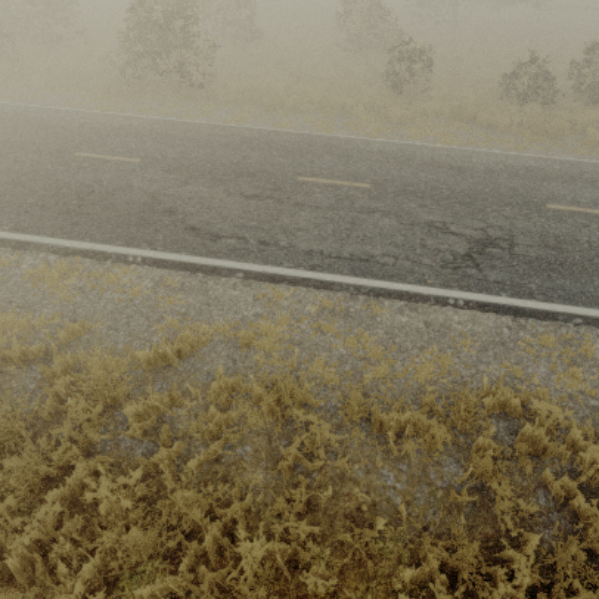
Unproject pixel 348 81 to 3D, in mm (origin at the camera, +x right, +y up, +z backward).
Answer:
(1995, 8703, -18006)

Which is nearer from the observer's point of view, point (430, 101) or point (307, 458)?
point (307, 458)

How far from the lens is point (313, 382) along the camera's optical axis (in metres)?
6.65

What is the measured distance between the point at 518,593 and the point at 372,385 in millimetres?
2838

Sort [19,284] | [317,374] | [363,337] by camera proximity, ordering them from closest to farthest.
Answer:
[317,374]
[363,337]
[19,284]

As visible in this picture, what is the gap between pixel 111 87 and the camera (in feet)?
58.2

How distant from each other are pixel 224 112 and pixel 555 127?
1121cm

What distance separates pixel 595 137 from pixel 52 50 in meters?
24.2

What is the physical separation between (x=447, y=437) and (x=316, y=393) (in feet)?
6.13

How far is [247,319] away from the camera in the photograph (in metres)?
7.79

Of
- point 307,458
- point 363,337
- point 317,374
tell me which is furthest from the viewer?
point 363,337

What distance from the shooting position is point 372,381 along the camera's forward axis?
22.0 feet

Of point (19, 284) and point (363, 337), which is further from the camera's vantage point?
point (19, 284)

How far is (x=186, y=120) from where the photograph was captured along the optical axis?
15.0 m

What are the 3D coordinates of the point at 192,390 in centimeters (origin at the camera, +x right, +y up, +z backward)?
(-137, -116, -652)

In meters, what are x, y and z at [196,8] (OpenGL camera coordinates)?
(-3.76, 10.85, -17.12)

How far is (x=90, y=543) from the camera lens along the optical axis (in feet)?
17.6

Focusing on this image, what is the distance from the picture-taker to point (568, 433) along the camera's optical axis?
593 cm

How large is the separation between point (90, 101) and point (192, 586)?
656 inches

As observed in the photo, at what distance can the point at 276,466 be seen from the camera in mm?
5835

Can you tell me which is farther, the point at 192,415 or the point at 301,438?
the point at 192,415

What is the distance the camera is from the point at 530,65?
16.6 m

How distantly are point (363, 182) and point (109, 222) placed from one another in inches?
221
